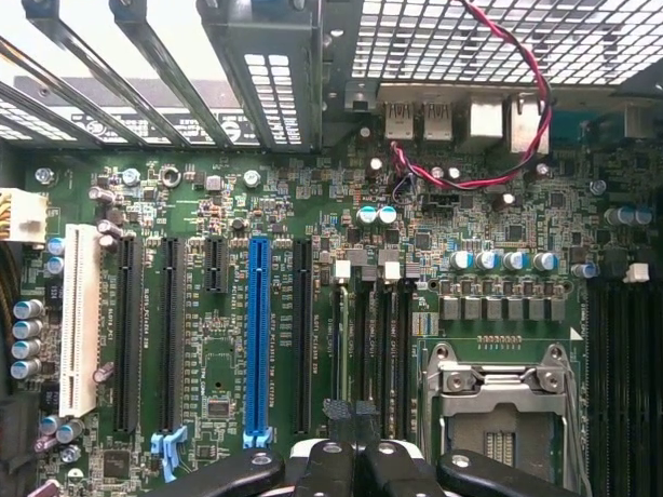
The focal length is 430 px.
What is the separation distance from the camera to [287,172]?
0.686ft

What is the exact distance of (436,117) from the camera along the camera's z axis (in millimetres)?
195

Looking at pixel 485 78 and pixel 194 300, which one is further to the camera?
pixel 194 300

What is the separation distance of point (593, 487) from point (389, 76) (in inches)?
8.42

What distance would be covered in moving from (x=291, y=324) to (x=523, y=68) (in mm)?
147

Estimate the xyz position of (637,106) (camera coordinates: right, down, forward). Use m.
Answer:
(0.137, -0.064, 0.190)

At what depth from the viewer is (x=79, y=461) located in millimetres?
199

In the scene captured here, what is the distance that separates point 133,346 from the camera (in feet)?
0.645

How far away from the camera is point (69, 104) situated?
0.510 feet

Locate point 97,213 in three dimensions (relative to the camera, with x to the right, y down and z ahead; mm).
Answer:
(-113, -17, 204)

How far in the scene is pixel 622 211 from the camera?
0.204m

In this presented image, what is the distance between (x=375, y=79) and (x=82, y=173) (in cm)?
14.7

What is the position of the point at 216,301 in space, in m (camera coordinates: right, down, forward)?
(-0.056, 0.026, 0.205)

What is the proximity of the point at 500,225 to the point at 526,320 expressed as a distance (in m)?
0.048

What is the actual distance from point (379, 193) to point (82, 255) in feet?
0.463

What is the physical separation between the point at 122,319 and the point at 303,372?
89mm

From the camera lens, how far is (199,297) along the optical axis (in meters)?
0.205

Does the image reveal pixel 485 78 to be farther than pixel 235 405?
No

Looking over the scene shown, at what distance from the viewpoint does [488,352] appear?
0.678ft

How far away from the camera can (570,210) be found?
212 millimetres
